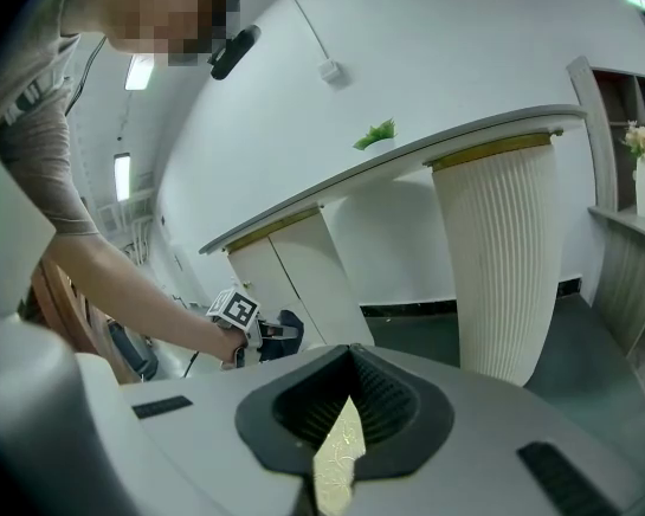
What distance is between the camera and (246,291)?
0.590m

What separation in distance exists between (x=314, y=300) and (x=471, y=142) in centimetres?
57.9

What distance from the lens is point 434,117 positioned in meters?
0.513

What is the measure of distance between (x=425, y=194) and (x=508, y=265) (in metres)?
0.527

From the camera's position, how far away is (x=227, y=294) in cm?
34.6

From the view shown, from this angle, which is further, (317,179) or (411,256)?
(317,179)

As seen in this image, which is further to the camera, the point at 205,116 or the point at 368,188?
the point at 205,116

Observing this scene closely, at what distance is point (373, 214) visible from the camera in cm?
83.0

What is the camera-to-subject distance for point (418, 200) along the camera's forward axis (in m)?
0.692

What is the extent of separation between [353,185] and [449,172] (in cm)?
19.2

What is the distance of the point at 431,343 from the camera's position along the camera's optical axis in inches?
27.74

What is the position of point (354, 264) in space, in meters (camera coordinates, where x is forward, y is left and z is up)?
(1.001, -0.180, -0.037)

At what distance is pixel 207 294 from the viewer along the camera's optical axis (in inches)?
105.18

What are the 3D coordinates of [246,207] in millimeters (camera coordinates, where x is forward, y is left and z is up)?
(1298, 573, 374)

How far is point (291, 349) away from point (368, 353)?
1.236 feet

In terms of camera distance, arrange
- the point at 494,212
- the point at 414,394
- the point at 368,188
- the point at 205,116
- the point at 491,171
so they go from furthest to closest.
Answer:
the point at 205,116 > the point at 368,188 > the point at 494,212 > the point at 491,171 > the point at 414,394

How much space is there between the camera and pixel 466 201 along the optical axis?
26.3 centimetres

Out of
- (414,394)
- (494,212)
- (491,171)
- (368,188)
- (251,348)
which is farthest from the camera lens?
(368,188)

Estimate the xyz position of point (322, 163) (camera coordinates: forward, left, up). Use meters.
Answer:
(0.852, 0.009, 0.476)

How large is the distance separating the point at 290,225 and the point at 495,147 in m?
0.526

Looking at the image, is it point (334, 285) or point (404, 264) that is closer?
point (334, 285)

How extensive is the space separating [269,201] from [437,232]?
100.4 cm

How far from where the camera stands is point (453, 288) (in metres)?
0.745
